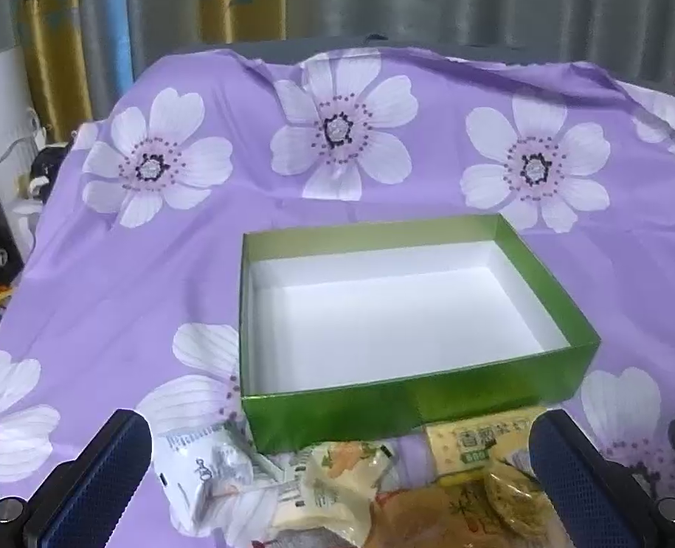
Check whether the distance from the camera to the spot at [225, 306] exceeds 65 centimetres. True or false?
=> false
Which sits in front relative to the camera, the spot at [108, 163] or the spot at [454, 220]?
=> spot at [454, 220]
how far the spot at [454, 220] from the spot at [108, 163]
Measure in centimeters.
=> 50.0
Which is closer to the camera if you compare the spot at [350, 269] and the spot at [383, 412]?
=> spot at [383, 412]
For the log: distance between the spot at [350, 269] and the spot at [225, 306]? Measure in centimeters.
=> 13.3
